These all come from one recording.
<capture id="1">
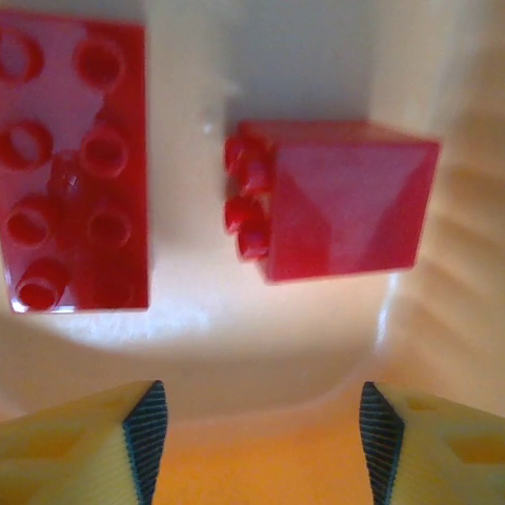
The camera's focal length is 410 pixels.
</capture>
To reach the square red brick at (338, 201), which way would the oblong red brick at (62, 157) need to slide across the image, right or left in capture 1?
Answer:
right
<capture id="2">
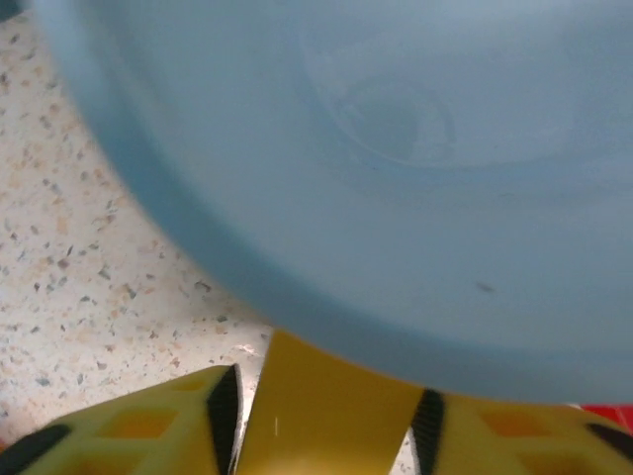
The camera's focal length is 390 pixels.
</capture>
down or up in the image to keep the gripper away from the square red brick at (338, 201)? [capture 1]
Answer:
down
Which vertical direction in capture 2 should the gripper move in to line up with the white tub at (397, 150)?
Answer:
up
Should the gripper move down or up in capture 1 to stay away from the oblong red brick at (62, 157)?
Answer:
down
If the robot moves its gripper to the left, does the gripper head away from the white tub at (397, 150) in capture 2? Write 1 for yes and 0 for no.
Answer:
1
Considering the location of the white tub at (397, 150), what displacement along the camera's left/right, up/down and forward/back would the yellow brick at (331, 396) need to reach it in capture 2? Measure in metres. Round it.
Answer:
0.02 right, then 0.05 up, then 0.02 forward
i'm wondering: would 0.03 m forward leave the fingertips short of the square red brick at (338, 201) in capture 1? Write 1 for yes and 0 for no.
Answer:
0
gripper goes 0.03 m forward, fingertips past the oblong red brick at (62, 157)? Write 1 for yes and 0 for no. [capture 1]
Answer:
1
